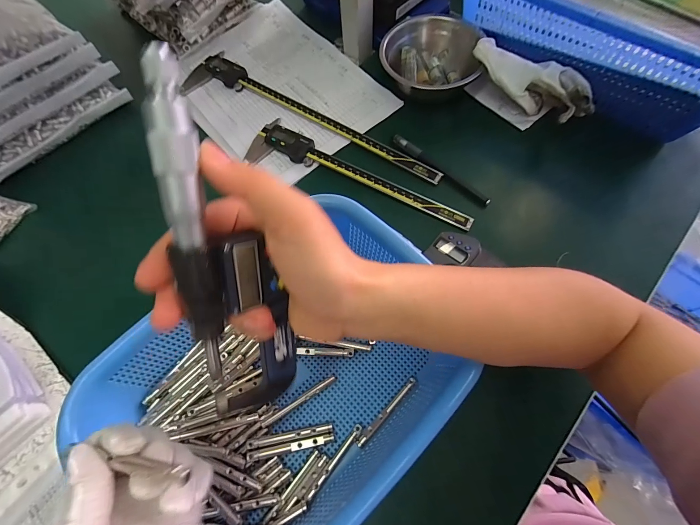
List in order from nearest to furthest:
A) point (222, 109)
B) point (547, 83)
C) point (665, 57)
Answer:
point (665, 57) → point (547, 83) → point (222, 109)

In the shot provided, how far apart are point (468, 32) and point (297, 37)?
0.244 m

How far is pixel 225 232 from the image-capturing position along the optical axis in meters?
0.165

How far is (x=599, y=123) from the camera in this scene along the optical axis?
14.46 inches

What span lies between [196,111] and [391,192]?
0.290m

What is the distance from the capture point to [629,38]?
11.54 inches

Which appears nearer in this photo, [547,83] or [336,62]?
[547,83]

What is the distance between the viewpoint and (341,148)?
1.286 ft

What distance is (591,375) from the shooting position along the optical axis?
0.704 ft

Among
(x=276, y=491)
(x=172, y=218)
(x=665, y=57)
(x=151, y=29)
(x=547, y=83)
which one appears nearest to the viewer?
(x=172, y=218)

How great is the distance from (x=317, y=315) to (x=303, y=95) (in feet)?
1.199

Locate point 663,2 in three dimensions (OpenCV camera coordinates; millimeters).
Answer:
(364, -301, 365)

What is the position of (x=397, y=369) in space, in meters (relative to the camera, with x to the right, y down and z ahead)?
(0.044, 0.099, 0.291)

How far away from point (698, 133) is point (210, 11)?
627 mm

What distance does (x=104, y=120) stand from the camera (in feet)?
1.430

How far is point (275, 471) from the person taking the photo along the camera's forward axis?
0.264 m

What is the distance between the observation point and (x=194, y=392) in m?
0.280

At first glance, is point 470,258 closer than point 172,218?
No

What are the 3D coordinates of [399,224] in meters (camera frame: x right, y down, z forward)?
(0.058, -0.044, 0.367)

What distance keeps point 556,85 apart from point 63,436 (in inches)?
21.71

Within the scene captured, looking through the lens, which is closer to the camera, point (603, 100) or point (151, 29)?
point (603, 100)

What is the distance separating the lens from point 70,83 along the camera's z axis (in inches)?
15.52

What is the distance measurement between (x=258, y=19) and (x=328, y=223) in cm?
49.4
